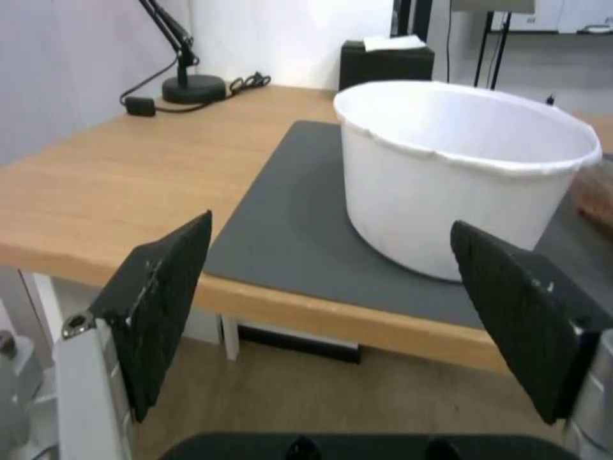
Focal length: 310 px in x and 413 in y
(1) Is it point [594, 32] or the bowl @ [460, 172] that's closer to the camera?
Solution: the bowl @ [460, 172]
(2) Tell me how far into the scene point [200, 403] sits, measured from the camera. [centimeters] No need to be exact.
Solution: about 106 cm
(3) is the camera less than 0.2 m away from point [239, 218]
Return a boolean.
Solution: false
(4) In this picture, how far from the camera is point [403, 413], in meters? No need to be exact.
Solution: about 1.05 m
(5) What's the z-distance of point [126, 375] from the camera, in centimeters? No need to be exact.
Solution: about 8 cm
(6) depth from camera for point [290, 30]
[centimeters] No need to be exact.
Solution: about 81 cm
